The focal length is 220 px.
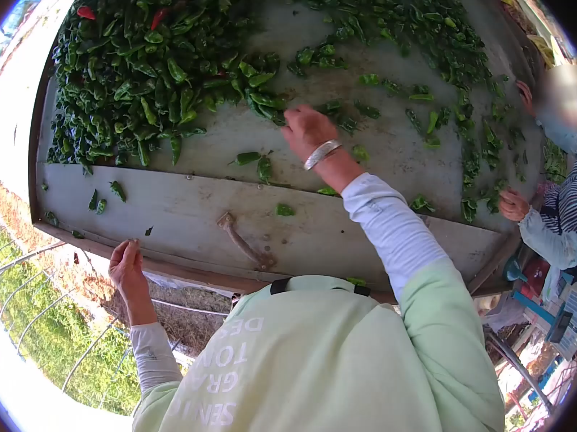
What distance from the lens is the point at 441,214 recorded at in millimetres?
467

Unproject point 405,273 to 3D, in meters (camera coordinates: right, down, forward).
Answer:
(0.149, 0.073, 0.245)

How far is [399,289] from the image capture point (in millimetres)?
256

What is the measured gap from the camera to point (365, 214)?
285 millimetres

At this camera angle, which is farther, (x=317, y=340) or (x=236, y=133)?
(x=236, y=133)

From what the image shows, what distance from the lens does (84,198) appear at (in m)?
0.403

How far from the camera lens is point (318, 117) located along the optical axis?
312 millimetres

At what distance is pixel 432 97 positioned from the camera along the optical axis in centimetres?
36.5

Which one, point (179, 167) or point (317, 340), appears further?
point (179, 167)

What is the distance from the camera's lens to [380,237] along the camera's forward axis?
26.6 cm

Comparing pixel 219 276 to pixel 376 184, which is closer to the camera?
pixel 376 184

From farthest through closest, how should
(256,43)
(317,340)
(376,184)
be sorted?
(256,43), (376,184), (317,340)

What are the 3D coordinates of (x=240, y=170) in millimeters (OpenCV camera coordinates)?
(-94, -90, 422)

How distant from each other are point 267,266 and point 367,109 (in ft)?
1.280

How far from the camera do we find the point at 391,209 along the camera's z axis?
264 mm

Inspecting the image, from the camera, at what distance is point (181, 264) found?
463 millimetres

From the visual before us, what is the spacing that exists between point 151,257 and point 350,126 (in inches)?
20.68

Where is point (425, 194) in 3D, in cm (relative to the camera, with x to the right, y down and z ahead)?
(32.6, -5.0, 45.1)

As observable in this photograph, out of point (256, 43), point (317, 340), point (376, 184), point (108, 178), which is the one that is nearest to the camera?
point (317, 340)

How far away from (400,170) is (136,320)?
1.972 feet

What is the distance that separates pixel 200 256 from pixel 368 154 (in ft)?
1.388

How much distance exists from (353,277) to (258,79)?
1.517ft

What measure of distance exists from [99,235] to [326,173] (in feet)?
1.959
